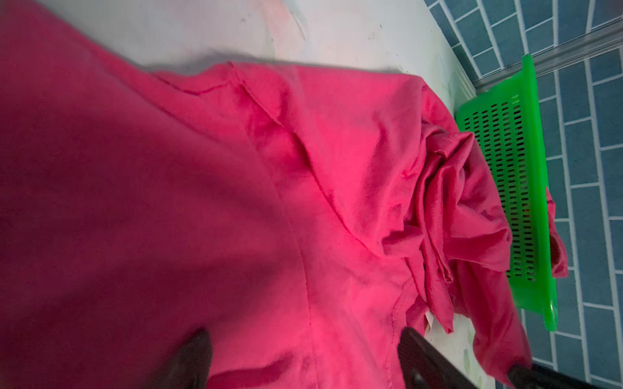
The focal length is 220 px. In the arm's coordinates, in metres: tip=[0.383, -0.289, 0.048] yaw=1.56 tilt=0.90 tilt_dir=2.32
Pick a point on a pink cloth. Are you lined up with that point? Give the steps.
Pink cloth: pixel (211, 200)
Spot straight below the gripper: (266, 321)
Offset right in the image ≈ -0.029 m
Offset up in the image ≈ 0.057 m
Image right, in the arm's axes = (cos(yaw), sin(yaw)) = (cos(1.56), sin(1.56)) = (0.011, 1.000)
Image up, in the arm's axes = (-sin(yaw), cos(yaw)) = (-1.000, 0.011)
Move = offset right · image right + offset up · image up = -0.029 · (0.011, 1.000) + 0.057 · (-1.000, 0.011) = (-0.057, -0.028) m
New position = tip + move = (0.383, -0.289) + (-0.057, -0.028) = (0.326, -0.317) m
Length of the move = √((-0.057)² + (-0.028)²) = 0.064 m
Lined up (within 0.02 m)? 0.064 ≥ 0.02, so no
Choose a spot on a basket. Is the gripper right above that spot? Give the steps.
Basket: pixel (500, 115)
Spot straight below the gripper: (266, 321)
Offset right in the image ≈ 0.377 m
Offset up in the image ≈ 0.213 m
Image right, in the arm's axes = (cos(yaw), sin(yaw)) = (cos(1.56), sin(1.56)) = (0.011, 1.000)
Image up, in the arm's axes = (-sin(yaw), cos(yaw)) = (-1.000, 0.011)
Move = offset right · image right + offset up · image up = 0.377 · (0.011, 1.000) + 0.213 · (-1.000, 0.011) = (-0.209, 0.379) m
New position = tip + move = (0.383, -0.289) + (-0.209, 0.379) = (0.174, 0.090) m
Length of the move = √((-0.209)² + 0.379²) = 0.433 m
Lined up (within 0.02 m)? 0.433 ≥ 0.02, so no
